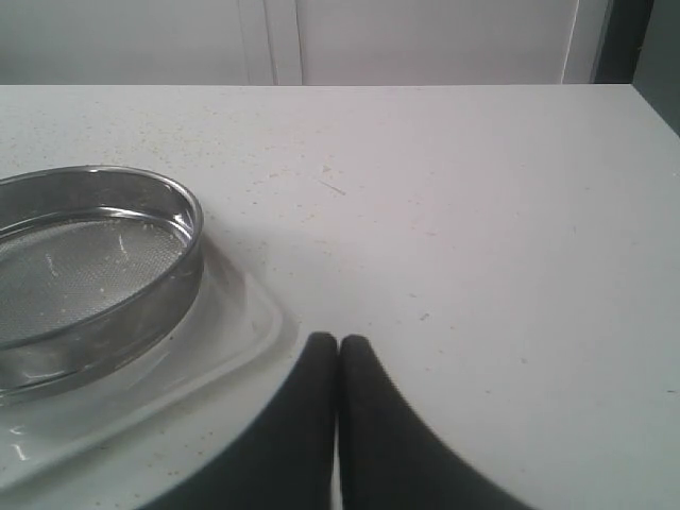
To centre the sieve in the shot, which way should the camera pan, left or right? Left
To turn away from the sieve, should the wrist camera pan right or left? Right
